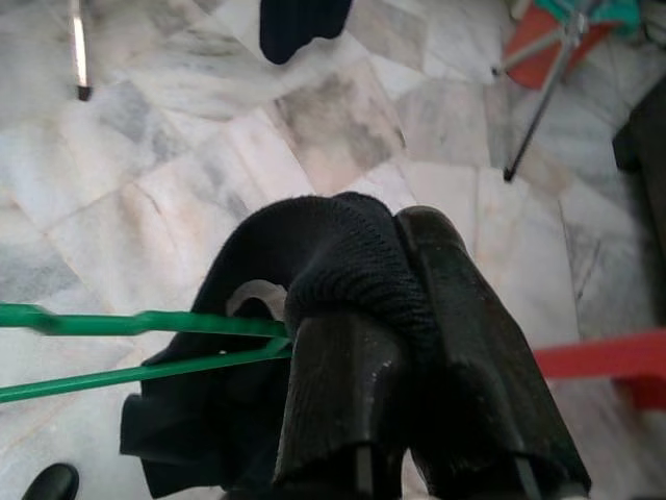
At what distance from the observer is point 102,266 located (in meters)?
0.833

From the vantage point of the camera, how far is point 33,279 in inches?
31.53

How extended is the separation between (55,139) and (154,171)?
226mm

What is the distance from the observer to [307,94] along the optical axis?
3.665 feet

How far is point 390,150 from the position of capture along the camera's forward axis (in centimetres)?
108.6

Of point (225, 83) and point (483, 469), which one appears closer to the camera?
point (483, 469)

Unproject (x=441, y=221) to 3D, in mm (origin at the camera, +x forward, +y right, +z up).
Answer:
(89, 23, 5)

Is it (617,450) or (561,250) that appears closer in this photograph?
(617,450)

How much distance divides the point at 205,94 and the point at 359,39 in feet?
1.642

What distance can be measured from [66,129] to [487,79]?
3.751 ft

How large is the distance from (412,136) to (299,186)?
353 mm

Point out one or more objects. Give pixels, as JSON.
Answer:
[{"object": "cloth", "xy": [333, 250]}]

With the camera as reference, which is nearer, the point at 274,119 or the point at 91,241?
the point at 91,241

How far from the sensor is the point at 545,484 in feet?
0.222

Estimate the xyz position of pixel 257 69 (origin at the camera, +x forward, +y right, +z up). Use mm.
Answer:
(1122, -205, 471)

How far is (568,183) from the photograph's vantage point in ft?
3.800

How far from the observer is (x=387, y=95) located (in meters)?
1.172

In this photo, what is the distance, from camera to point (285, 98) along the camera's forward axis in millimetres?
1095
